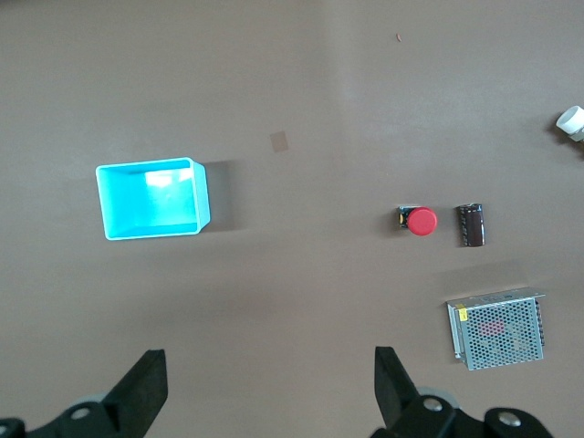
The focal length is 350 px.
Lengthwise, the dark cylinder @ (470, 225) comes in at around 6.5 cm.
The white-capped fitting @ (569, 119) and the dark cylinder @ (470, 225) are 19.4 cm apart.
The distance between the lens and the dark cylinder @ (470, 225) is 52.5 cm.
